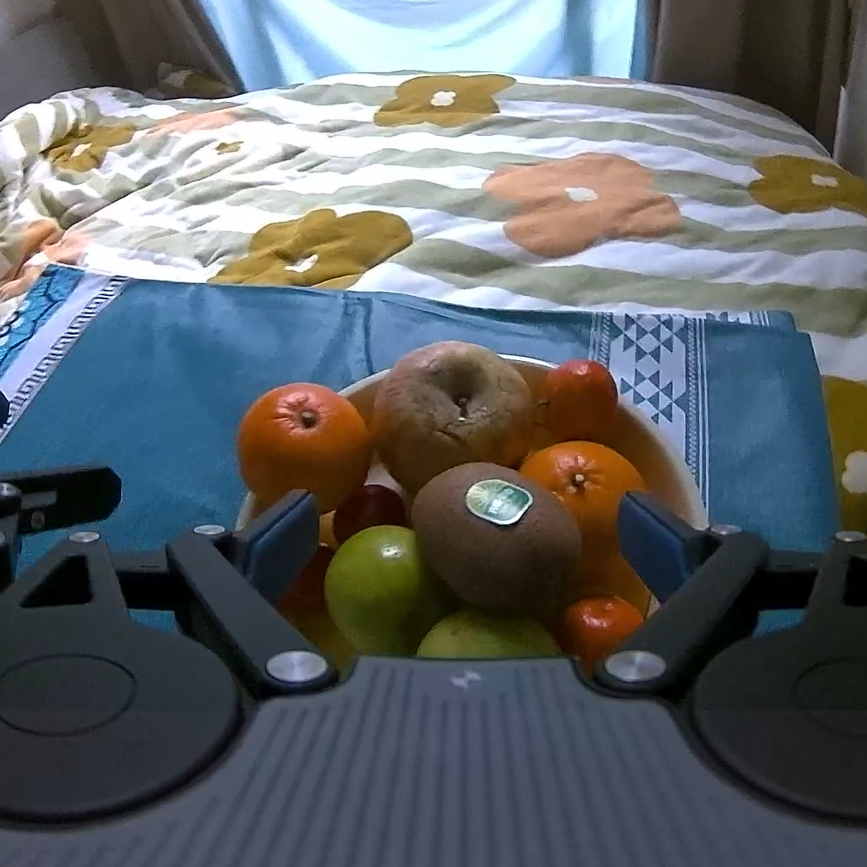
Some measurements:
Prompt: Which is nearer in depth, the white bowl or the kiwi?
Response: The kiwi.

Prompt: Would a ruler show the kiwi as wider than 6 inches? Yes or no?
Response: No.

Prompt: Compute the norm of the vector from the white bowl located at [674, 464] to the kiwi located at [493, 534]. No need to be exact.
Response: 4 inches.

